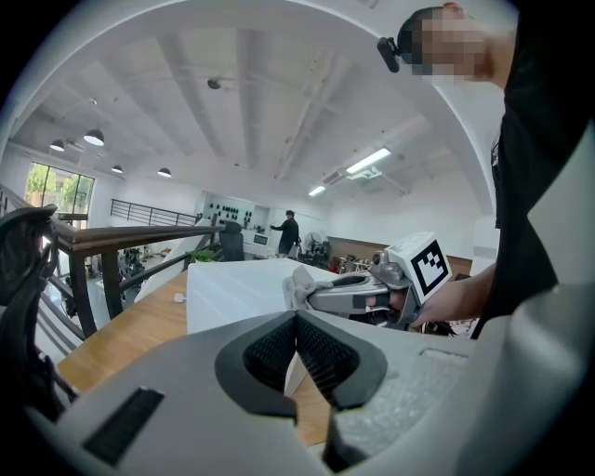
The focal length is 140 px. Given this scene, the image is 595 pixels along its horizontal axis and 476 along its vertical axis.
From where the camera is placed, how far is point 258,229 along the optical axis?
235.59 inches

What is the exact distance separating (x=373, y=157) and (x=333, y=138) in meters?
1.150

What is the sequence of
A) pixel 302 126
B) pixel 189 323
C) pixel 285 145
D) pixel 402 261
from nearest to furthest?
pixel 402 261 < pixel 189 323 < pixel 302 126 < pixel 285 145

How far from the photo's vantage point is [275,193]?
228.36 inches

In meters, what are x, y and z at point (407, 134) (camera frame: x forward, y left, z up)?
(1.771, -1.965, 1.871)

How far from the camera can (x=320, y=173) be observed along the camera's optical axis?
4654 mm

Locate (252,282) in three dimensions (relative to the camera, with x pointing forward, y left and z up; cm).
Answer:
(29.8, 9.9, -9.6)

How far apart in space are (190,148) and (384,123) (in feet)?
21.785

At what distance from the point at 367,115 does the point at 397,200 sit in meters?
2.325

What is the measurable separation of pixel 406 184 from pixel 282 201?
4.516 meters

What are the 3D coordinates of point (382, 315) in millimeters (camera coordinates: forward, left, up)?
(168, -122, -109)

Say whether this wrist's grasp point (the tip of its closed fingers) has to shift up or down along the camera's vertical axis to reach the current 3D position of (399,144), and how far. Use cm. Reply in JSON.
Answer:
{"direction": "up", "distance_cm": 189.4}

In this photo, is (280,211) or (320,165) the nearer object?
(320,165)

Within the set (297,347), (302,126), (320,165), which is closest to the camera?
(297,347)

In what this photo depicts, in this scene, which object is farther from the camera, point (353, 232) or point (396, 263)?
point (353, 232)

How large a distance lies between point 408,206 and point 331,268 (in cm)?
353.0

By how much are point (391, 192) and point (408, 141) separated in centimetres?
175.1

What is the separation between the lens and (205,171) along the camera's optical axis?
16.671 ft

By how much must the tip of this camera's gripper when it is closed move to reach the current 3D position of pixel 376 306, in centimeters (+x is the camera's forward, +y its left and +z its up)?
(5.0, -9.5, -3.4)

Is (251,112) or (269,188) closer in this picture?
(251,112)

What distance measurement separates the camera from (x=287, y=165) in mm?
4371

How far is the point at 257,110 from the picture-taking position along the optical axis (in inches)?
96.25

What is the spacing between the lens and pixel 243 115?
2.490 metres

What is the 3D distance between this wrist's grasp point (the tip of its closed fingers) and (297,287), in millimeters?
79

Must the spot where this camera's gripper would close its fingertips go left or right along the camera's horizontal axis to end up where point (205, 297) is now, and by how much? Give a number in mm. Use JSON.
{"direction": "left", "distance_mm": 188}

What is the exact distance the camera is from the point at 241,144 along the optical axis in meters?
4.053

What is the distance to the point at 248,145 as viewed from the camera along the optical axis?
149.49 inches
